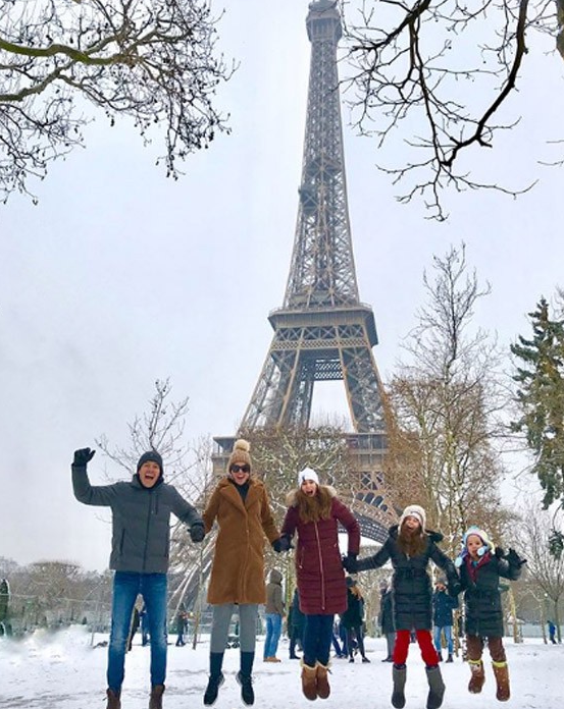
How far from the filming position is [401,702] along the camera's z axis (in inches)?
168

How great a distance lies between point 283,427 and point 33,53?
2692 centimetres

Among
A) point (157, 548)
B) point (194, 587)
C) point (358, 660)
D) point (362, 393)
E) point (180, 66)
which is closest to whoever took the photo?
point (157, 548)

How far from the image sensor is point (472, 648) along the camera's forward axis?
518 cm

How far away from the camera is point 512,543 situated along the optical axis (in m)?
34.1

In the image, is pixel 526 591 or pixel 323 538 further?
pixel 526 591

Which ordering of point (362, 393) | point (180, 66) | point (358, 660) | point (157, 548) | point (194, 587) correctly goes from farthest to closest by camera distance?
point (362, 393) → point (194, 587) → point (358, 660) → point (180, 66) → point (157, 548)

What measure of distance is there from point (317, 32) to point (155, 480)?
2547 inches

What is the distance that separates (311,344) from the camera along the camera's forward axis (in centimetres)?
4266

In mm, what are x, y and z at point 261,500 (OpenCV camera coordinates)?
(-136, 985, 4655)

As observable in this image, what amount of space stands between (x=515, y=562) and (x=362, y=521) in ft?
98.2

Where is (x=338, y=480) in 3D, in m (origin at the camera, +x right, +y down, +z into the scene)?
(2.20, 4.93, 27.03)

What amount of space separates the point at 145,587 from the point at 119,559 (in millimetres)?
231

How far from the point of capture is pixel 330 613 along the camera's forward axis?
4478 mm

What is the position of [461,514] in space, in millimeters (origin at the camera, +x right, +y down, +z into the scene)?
(3044, 2720, 11655)

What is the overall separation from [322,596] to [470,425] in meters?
10.9

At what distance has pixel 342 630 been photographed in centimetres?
1124

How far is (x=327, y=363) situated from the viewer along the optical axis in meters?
44.7

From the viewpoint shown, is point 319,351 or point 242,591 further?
point 319,351

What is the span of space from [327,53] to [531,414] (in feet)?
183

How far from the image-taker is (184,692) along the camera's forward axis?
5298 mm

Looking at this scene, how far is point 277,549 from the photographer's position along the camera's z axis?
4624 mm
